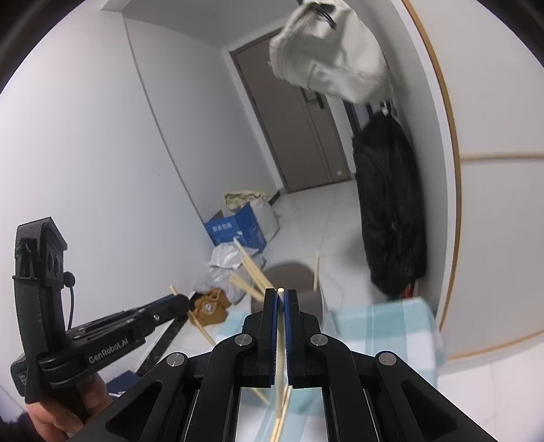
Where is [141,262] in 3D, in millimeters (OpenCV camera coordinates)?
(-740, 220, 1070)

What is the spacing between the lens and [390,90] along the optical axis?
0.297 metres

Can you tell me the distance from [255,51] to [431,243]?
8.921 feet

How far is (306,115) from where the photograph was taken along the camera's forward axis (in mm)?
2286

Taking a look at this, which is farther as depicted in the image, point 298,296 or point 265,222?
point 265,222

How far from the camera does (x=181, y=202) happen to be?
141.9 cm

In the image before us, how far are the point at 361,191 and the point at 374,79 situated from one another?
25.2cm

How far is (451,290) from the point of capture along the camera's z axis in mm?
293

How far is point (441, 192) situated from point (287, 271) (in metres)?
0.271

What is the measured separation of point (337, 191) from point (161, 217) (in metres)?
1.732

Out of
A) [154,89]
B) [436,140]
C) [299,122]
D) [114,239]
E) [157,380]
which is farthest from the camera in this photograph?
[299,122]

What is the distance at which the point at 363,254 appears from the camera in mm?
1184

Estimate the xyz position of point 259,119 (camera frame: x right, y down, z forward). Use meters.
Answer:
(-0.164, -1.234, 2.468)

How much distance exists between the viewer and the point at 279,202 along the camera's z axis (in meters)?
2.625

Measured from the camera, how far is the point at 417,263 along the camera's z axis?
43.5cm

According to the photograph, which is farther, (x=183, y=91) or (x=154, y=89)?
(x=183, y=91)

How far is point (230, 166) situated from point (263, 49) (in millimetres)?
1538

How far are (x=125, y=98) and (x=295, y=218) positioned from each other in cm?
173.4

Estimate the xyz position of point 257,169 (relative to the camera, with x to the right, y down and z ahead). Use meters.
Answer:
(-0.171, -0.586, 2.448)

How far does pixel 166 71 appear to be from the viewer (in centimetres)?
135.4

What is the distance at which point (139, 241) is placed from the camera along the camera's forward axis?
3.563 ft

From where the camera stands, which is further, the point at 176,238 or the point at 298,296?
the point at 176,238

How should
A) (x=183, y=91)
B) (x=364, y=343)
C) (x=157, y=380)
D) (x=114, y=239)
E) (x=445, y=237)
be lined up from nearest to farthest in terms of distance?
(x=157, y=380)
(x=445, y=237)
(x=364, y=343)
(x=114, y=239)
(x=183, y=91)
